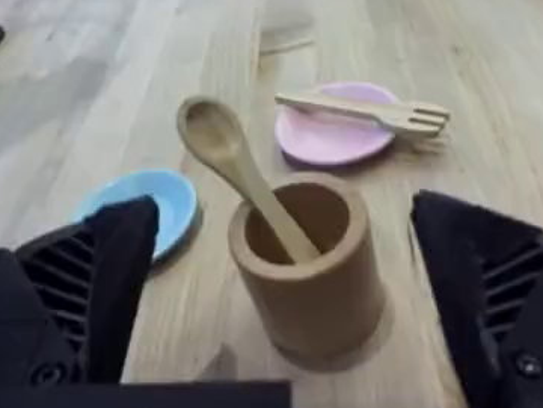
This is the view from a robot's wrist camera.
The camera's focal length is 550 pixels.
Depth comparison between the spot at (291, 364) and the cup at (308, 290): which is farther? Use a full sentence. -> Seen from the camera, of the spot at (291, 364) and the cup at (308, 290) the further one is the spot at (291, 364).
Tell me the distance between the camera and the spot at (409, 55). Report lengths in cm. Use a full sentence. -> From the viewpoint of this photo, the spot at (409, 55) is 38.6 cm away.
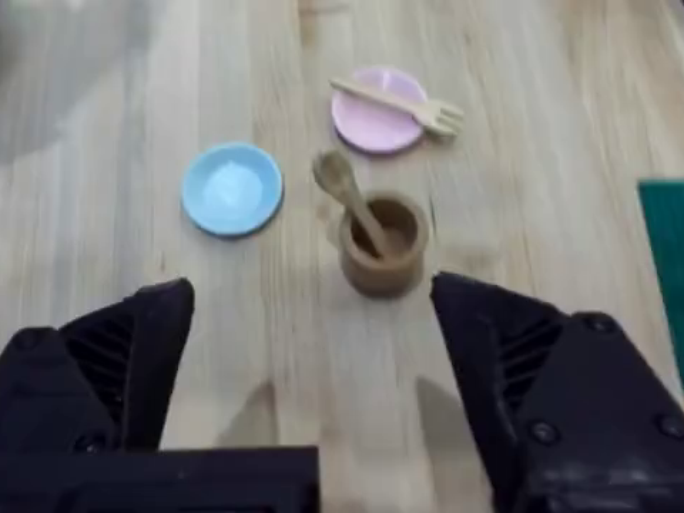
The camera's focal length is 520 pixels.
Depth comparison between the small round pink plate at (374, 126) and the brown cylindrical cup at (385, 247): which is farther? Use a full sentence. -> Seen from the camera, of the small round pink plate at (374, 126) and the brown cylindrical cup at (385, 247) the further one is the small round pink plate.
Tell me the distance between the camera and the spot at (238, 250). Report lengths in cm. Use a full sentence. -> From the viewpoint of this photo, the spot at (238, 250) is 39.6 cm away.
